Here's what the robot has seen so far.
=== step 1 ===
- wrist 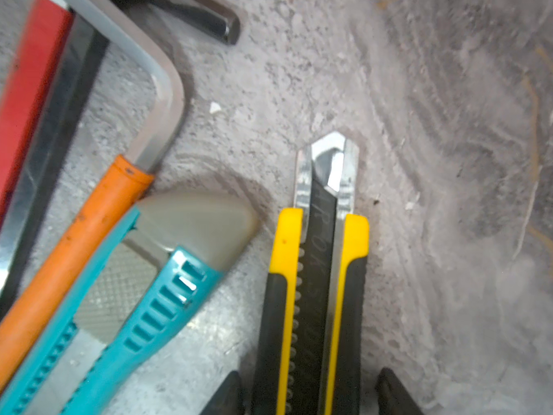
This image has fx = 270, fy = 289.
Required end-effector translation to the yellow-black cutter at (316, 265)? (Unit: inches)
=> 0.2 inches right, 1.5 inches up, 0.5 inches forward
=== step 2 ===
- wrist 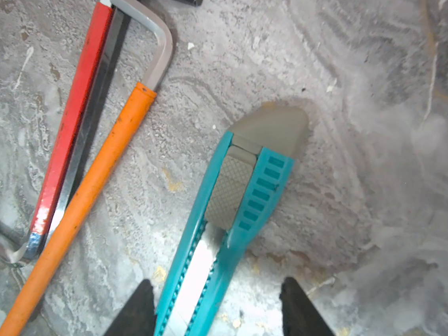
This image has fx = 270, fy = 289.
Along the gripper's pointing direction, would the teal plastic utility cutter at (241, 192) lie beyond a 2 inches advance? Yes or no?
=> no
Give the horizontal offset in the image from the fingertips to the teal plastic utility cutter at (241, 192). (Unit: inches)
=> 0.5 inches right
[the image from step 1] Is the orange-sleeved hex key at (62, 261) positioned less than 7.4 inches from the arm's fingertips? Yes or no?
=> yes
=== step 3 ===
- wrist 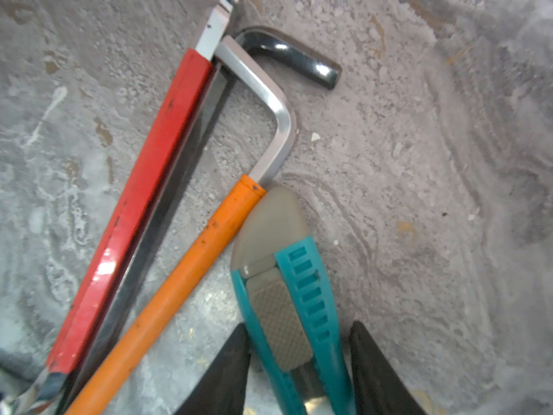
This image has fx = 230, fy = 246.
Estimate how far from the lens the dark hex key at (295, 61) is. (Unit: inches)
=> 3.5 inches
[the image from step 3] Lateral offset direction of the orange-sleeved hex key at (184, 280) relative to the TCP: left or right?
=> left
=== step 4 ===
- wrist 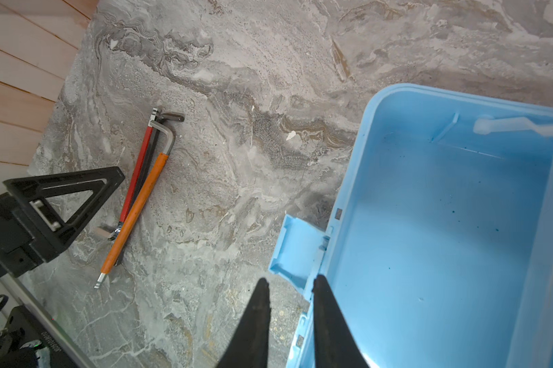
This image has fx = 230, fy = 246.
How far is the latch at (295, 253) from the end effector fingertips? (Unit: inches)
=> 4.0 inches
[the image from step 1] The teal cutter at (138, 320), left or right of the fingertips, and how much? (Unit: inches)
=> 1.9 inches left
